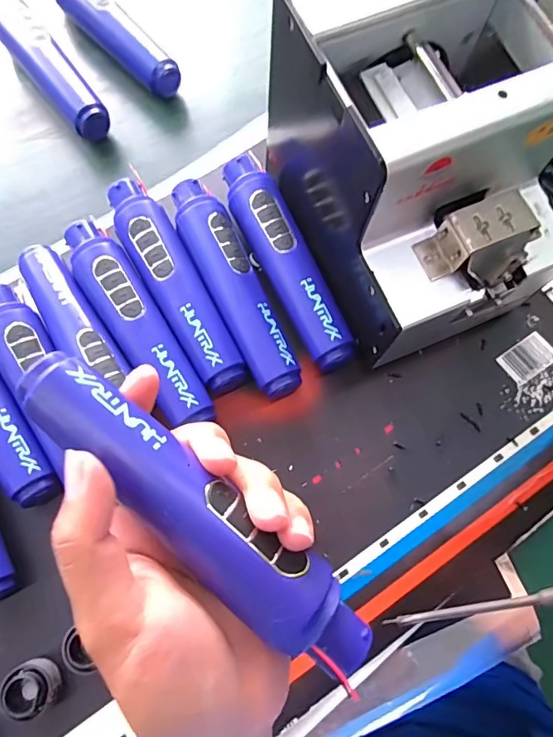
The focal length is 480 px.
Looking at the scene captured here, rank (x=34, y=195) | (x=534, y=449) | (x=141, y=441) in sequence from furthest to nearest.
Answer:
(x=34, y=195) → (x=534, y=449) → (x=141, y=441)

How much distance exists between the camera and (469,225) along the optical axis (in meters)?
0.269

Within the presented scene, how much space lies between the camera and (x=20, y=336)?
1.015 ft

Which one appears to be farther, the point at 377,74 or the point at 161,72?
the point at 161,72

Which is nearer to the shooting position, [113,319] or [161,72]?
[113,319]

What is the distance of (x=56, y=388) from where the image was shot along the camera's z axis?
18.5cm

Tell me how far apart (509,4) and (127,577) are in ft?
1.121

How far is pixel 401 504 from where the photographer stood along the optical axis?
1.043 feet

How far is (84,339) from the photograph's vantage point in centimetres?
31.2

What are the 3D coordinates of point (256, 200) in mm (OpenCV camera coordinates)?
(-15, -119, 348)

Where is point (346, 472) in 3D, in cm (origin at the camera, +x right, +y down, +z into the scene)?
(4.8, 7.1, 32.5)

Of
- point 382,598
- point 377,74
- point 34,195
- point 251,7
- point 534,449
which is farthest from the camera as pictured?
point 251,7

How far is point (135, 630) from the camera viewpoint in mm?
155

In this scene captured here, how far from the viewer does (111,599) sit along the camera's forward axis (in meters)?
0.156

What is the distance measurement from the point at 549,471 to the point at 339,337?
0.168 metres

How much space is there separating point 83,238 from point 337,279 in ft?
0.606

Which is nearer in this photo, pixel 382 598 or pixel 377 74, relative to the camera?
pixel 377 74

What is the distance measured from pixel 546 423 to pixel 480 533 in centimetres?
9.0

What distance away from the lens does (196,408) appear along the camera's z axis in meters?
0.306

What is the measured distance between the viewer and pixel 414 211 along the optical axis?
0.968ft

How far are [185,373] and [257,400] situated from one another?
0.189 ft

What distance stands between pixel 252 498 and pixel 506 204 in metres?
0.214

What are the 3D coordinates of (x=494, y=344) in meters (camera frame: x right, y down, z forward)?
(0.159, -0.016, 0.359)
